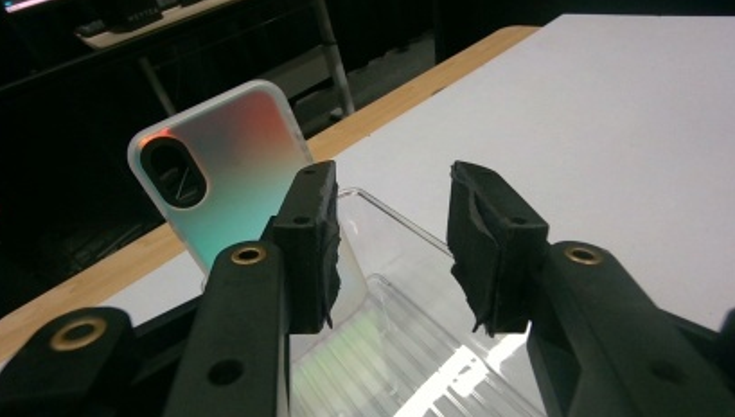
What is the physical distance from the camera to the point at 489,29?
1.273m

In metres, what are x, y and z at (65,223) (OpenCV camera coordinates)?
(-1.155, 0.059, 1.474)

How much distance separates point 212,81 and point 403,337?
5.189 ft

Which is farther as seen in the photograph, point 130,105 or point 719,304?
point 130,105

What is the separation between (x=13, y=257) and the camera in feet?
4.415

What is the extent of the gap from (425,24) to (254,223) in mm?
2699

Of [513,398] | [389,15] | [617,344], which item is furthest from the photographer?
[389,15]

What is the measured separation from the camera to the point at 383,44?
2.443 m

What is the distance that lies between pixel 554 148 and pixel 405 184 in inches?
5.21

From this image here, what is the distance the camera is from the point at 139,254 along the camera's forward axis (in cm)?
38.1

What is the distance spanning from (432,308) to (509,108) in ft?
0.852

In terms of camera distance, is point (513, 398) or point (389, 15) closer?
point (513, 398)

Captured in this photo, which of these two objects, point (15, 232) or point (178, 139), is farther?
point (15, 232)

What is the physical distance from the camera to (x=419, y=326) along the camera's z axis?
229 mm

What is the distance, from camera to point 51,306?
0.351 metres

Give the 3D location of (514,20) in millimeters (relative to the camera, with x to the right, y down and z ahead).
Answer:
(449, -572, 1179)

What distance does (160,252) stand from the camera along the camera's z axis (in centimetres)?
37.2

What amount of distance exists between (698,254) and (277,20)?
1.769 m

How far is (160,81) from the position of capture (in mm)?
1415

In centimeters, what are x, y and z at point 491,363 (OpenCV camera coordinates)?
(6.5, 8.2, 20.3)

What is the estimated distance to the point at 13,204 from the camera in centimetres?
137.0

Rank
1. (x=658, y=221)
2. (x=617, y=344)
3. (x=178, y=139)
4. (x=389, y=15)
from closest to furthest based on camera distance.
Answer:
(x=617, y=344) < (x=178, y=139) < (x=658, y=221) < (x=389, y=15)

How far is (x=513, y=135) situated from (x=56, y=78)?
0.862 meters
